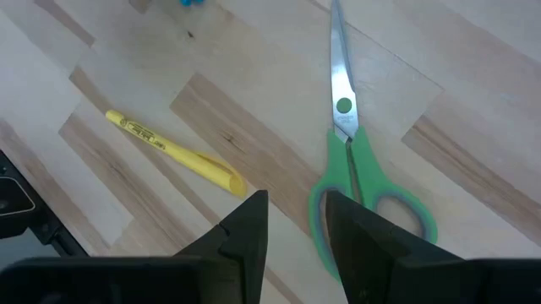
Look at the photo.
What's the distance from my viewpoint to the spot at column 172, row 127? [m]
0.223 metres
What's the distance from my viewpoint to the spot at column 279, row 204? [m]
0.200 metres
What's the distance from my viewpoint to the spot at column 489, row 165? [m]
0.173 metres
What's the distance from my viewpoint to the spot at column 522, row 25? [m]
0.173 metres
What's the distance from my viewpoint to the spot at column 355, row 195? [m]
0.186 metres
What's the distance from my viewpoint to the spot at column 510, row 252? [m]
0.168 metres
